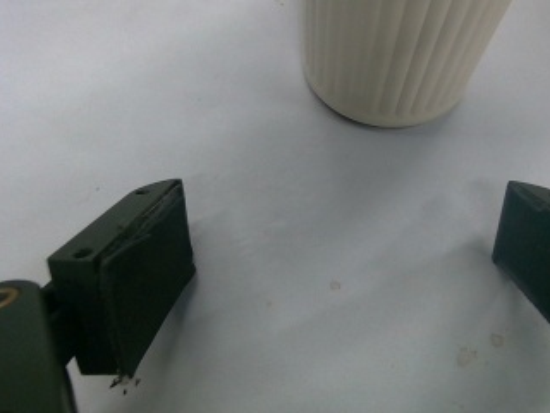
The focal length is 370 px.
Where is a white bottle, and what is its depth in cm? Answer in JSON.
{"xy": [394, 50], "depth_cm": 9.5}
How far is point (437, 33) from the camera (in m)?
0.090
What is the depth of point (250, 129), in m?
0.120
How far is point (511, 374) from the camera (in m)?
0.092
